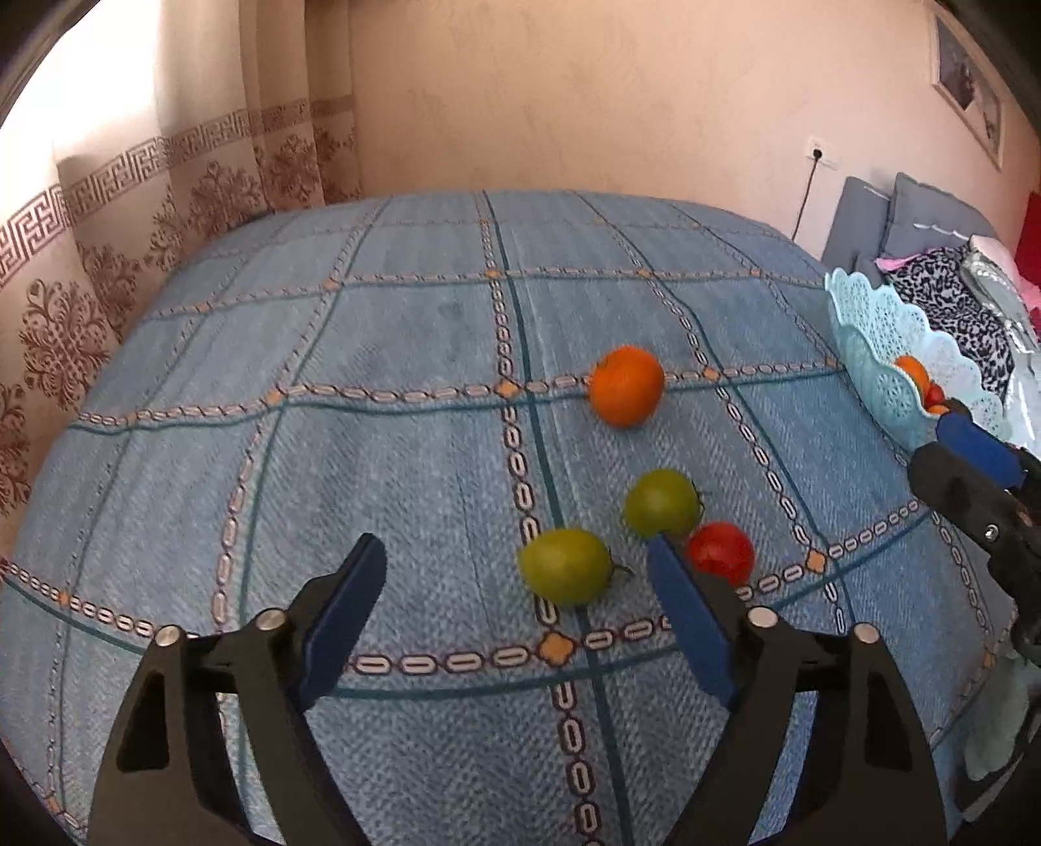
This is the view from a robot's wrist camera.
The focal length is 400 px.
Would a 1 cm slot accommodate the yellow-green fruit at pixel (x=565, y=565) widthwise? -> no
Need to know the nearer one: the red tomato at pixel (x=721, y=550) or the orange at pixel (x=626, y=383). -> The red tomato is in front.
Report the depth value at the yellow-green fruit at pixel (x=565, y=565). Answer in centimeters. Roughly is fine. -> Maybe 12 cm.
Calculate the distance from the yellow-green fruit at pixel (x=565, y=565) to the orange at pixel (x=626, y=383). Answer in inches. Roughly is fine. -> Best guess: 3 in.
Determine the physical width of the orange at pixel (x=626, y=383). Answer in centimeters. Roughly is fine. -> I'd put it at 3 cm.
